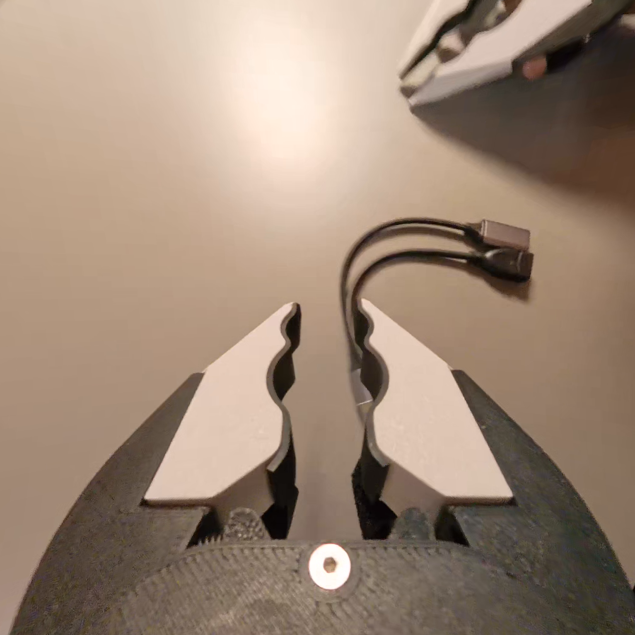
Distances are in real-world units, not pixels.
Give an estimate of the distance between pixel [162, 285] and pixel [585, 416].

around 283 mm

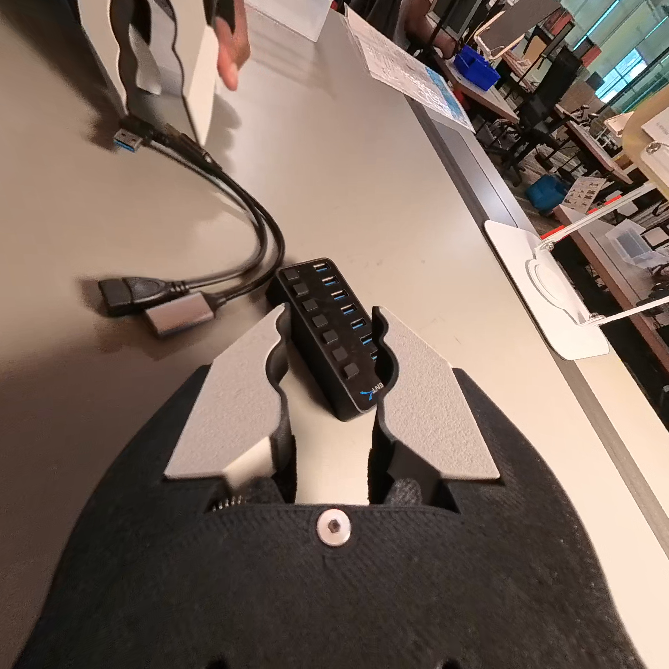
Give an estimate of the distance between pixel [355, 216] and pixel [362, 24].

around 588 mm

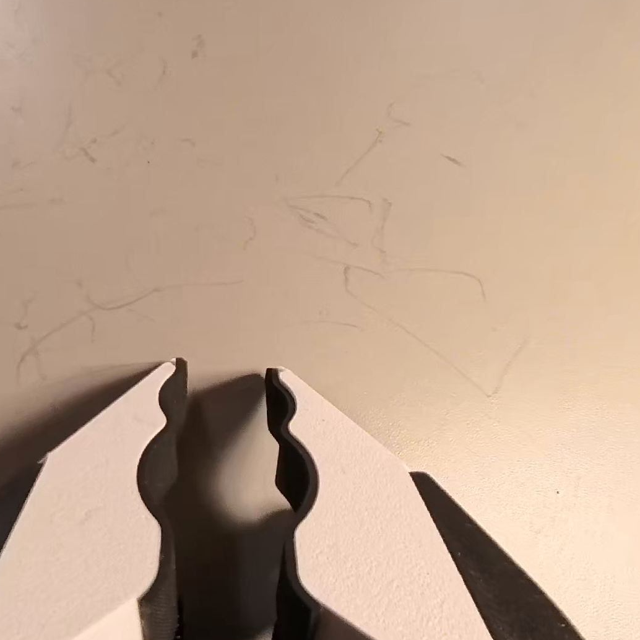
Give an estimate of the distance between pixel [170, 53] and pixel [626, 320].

around 193 mm

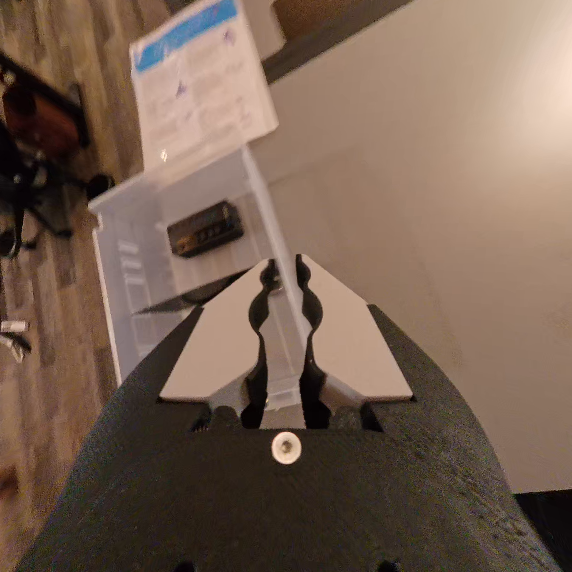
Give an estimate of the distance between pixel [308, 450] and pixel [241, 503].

around 15 mm

